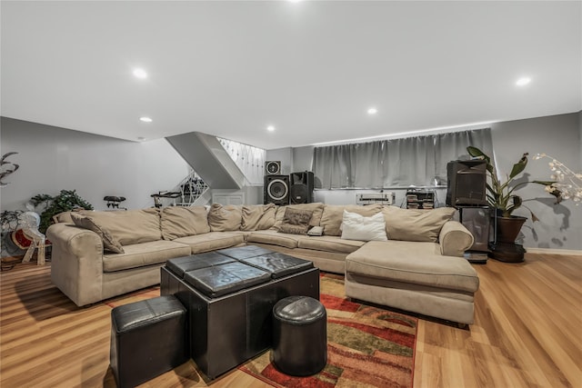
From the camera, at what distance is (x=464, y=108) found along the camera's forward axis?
3.41 metres

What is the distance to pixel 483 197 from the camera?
3.44 m

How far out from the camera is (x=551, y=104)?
3318 mm

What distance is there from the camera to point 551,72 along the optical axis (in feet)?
7.82

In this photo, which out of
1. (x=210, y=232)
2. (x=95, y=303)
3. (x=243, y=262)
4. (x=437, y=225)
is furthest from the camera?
(x=210, y=232)

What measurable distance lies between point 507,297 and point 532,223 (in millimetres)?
2600

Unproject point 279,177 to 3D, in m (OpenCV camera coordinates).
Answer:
(-0.24, -0.35, 5.13)

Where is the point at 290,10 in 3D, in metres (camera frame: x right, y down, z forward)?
(0.00, -1.20, 1.57)

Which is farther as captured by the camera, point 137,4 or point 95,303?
point 95,303

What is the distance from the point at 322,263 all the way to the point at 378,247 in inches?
30.9

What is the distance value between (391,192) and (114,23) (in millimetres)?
4926

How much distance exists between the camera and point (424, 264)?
184 centimetres

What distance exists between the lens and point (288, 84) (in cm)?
262

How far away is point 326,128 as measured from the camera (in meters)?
4.46

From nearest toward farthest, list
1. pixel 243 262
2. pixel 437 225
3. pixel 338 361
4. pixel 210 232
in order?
pixel 338 361 → pixel 243 262 → pixel 437 225 → pixel 210 232

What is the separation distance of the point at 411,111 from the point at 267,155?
385 cm

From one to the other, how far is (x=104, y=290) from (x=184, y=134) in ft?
10.8

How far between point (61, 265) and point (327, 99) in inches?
132

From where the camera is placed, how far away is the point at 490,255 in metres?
3.73

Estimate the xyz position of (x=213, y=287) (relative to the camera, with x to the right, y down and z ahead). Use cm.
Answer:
(-42, 51, 130)

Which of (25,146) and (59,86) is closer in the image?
(59,86)

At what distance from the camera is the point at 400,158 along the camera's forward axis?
4.97 meters
